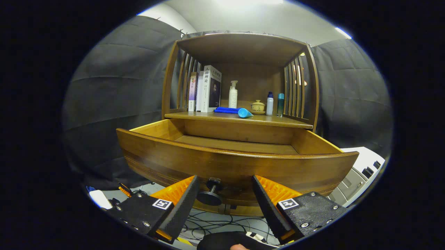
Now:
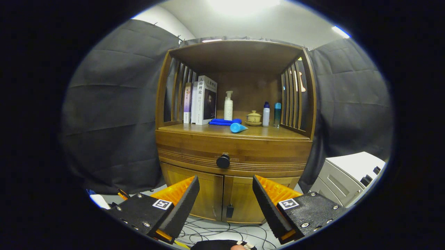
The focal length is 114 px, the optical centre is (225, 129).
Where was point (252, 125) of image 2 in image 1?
[256, 113]
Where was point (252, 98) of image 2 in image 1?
[256, 89]
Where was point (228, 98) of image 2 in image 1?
[232, 88]
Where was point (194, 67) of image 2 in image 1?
[199, 58]
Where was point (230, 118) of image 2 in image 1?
[234, 106]
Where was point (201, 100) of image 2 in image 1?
[207, 88]
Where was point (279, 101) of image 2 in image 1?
[282, 92]
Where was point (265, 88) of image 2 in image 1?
[268, 80]
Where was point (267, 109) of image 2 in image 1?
[270, 99]
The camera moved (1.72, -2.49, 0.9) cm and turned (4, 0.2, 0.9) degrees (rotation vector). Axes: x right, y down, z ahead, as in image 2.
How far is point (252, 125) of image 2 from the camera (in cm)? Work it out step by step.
Same point in image 1: (256, 113)
Lens distortion: small
Corrected for the turn = (256, 113) rotated by (-4, -0.2, -0.9) degrees = (255, 121)
Parallax in y = 121 − 125 = -4 px, too small to triangulate
Estimated depth ≈ 54.1 cm
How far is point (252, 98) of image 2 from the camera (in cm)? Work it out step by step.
Same point in image 1: (256, 89)
Lens distortion: too large to triangulate
Estimated depth ≈ 64.5 cm
